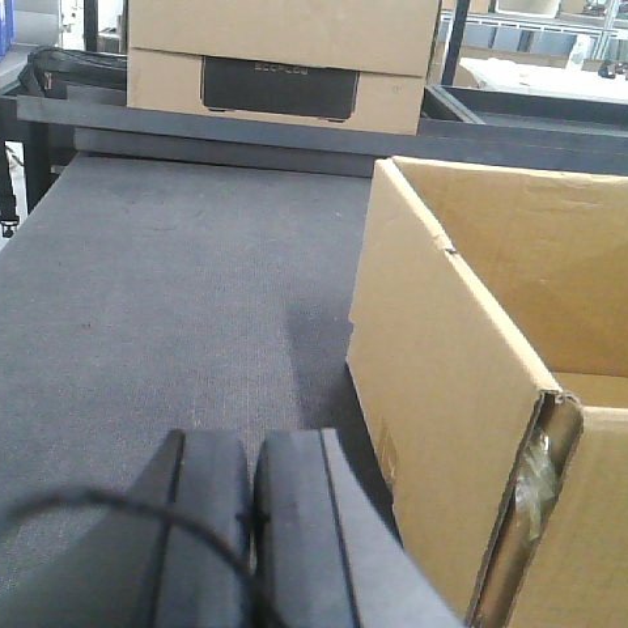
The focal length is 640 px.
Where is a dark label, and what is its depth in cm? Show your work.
Position in the image: (279, 90)
Endpoints: (202, 81), (355, 96)
Span in the image = √((355 − 202)² + (96 − 81)²) = 154 px
Physical span ≈ 24.3 cm
Depth = focal length × physical span ÷ span in the image = 640 × 24.3 ÷ 154 = 101.0 cm
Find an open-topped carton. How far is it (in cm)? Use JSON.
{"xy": [453, 394], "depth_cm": 33.1}
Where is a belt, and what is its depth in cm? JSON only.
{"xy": [140, 326], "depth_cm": 62.6}
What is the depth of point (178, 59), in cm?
99.9
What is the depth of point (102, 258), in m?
0.751
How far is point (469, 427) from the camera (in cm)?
31.0
